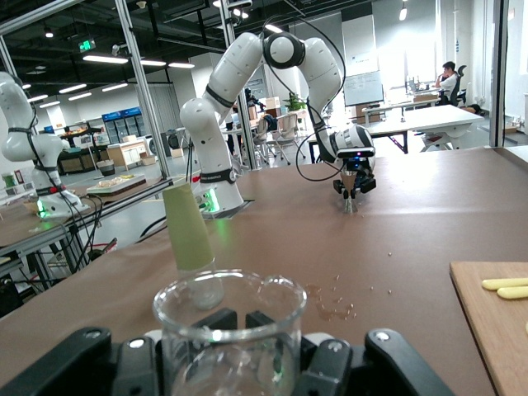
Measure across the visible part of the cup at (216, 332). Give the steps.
True size ≈ 4.8 cm
Edges: (162, 332), (300, 332)
Size in pixels = 300 - 162 = 138 px
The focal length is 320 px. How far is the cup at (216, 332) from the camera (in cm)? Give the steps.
Distance from the camera = focal length × true size / size in pixels = 320 × 4.8 / 138 = 11.1 cm
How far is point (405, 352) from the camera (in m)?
0.097
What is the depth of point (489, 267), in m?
0.531
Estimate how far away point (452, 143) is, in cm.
246.1
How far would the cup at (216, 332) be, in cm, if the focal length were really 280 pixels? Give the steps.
Distance from the camera = focal length × true size / size in pixels = 280 × 4.8 / 138 = 9.7 cm
